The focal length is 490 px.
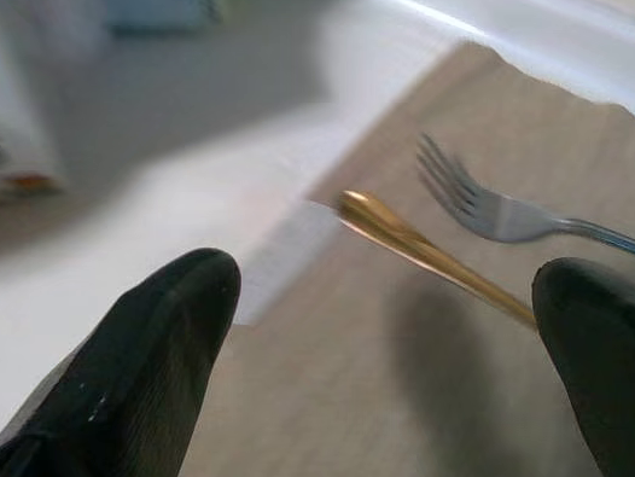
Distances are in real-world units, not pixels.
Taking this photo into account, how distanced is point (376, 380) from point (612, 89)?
0.213 m

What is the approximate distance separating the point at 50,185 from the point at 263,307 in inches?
3.80

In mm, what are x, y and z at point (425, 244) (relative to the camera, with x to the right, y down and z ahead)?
(45, 3, 202)

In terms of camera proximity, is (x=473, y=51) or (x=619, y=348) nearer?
(x=619, y=348)

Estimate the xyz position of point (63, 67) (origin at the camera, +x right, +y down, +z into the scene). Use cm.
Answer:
(-10.7, -7.2, 21.0)

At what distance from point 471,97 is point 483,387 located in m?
0.160

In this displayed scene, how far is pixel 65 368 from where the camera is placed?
65mm

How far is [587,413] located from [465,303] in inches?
4.08

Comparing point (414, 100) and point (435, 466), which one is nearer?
point (435, 466)

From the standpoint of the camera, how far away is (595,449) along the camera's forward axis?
0.080m

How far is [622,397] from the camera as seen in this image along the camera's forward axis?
7.1 centimetres

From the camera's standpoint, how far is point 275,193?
0.715 feet

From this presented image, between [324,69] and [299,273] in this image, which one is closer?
[299,273]

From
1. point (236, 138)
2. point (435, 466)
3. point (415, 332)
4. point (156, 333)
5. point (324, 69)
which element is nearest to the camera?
point (156, 333)

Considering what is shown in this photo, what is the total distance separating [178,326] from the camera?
0.245 feet

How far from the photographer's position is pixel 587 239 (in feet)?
0.672

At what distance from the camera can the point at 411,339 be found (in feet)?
0.582

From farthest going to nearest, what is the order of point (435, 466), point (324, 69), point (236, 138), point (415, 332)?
point (324, 69), point (236, 138), point (415, 332), point (435, 466)

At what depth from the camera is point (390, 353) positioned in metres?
0.174

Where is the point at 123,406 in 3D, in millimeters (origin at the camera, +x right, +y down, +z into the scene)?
(-23, 20, 60)

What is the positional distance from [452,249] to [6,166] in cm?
17.1

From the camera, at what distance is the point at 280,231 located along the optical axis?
20.6cm
